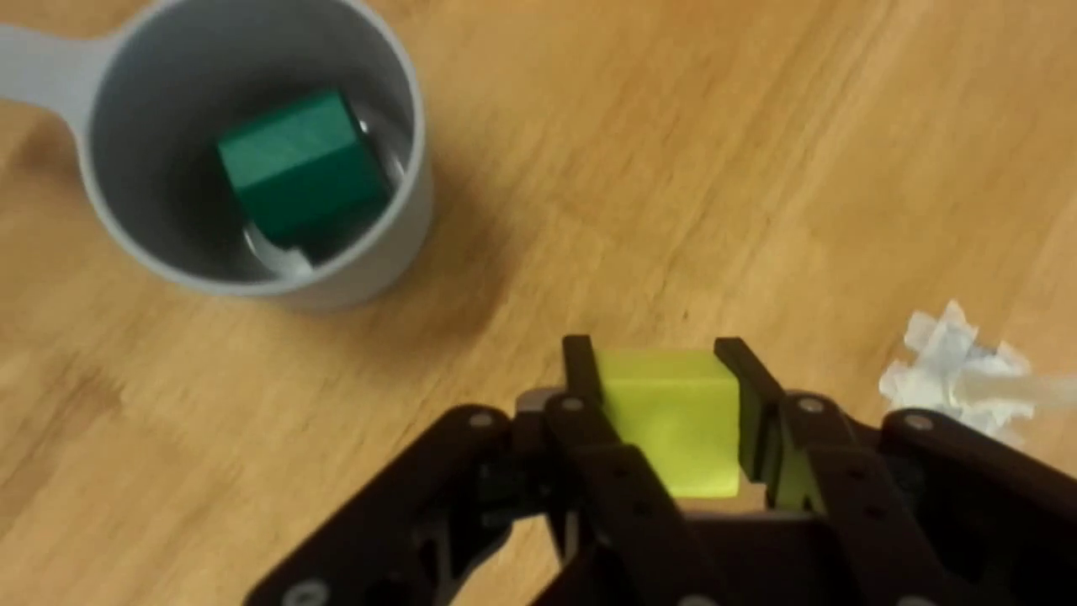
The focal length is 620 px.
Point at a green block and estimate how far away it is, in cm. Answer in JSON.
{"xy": [308, 182], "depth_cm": 17.9}
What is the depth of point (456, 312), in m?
0.208
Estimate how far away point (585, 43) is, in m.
0.226
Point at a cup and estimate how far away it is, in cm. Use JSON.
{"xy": [207, 61], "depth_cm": 17.7}
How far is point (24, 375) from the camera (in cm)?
20.2
